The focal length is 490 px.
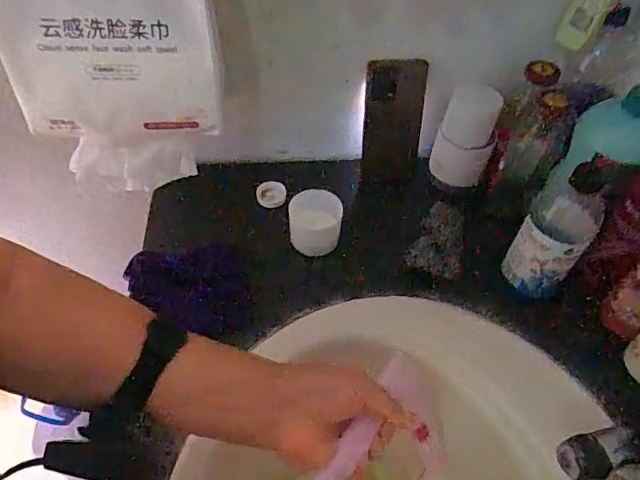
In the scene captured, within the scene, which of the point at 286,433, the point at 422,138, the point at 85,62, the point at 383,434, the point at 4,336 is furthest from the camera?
the point at 422,138

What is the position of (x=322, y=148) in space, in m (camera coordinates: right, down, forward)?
(0.003, -0.134, 0.713)

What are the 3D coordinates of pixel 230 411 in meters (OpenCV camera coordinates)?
(-0.063, 0.120, 0.343)

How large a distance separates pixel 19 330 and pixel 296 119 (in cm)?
47.6

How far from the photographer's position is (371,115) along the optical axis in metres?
0.676

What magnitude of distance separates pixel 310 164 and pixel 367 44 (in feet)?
0.654

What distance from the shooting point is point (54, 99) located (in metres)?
0.506

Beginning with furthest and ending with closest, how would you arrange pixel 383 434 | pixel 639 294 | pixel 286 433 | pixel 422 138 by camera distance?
pixel 422 138, pixel 639 294, pixel 383 434, pixel 286 433

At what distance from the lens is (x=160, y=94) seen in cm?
50.7

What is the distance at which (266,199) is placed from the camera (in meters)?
0.658

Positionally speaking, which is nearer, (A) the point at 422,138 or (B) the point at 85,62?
(B) the point at 85,62

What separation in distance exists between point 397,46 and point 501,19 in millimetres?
124

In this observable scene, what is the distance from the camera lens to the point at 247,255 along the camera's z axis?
24.10 inches

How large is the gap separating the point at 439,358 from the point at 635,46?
1.480ft

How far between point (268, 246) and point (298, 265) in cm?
4.4

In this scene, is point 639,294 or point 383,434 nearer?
point 383,434

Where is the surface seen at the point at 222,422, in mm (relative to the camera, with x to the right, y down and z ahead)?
(-68, 128, 343)

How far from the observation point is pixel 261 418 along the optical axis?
35.0 cm

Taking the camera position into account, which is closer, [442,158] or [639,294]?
[639,294]

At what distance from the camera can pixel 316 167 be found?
0.729 m

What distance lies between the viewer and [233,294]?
60.7cm

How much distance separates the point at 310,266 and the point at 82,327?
1.078 feet

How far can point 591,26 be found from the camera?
23.18 inches
